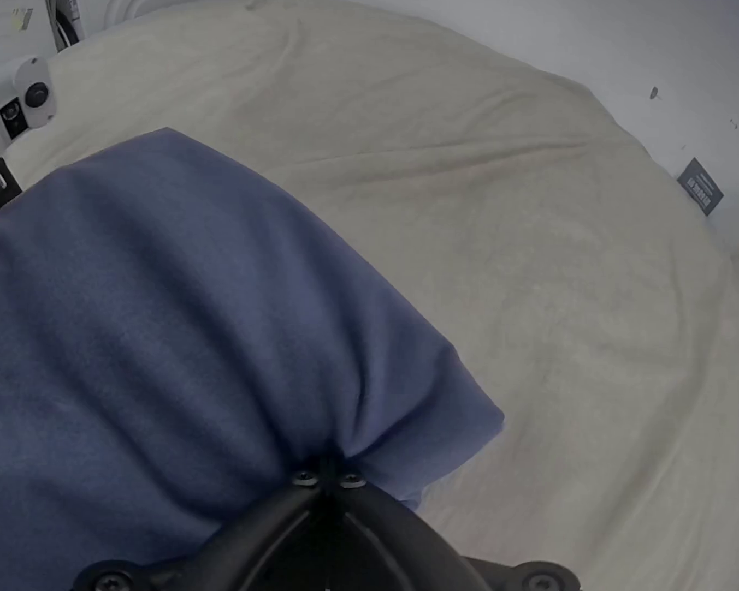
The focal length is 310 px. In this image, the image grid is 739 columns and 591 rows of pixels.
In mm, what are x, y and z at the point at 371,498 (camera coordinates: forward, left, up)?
(74, -2, -56)

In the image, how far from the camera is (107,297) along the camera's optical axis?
0.094 meters

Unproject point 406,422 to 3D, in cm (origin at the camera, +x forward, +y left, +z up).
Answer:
(10.9, -1.5, -4.7)

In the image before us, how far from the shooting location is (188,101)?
19.3cm

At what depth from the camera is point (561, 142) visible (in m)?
0.285

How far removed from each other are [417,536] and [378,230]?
0.429ft

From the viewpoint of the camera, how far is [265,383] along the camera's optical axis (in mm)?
103

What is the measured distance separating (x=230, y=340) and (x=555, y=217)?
22.3 centimetres

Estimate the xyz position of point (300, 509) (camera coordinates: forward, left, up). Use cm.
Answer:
(7.0, 1.7, -5.9)

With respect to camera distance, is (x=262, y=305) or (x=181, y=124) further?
(x=181, y=124)

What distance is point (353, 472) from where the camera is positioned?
9.0 cm

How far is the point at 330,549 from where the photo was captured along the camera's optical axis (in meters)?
0.076

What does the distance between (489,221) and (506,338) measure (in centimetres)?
7.4

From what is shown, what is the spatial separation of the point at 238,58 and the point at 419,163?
0.247 meters

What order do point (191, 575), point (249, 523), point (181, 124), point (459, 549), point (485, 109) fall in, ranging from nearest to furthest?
point (191, 575)
point (249, 523)
point (459, 549)
point (181, 124)
point (485, 109)

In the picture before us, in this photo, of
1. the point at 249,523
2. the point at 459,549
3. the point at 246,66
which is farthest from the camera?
the point at 246,66

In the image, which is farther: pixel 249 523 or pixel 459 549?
pixel 459 549

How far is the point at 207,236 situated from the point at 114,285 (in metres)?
0.045

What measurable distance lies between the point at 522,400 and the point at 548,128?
0.332 metres

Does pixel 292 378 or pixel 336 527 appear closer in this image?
pixel 336 527

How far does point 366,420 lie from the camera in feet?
0.352

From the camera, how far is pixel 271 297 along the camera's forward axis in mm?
113

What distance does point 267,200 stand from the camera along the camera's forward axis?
0.424 feet
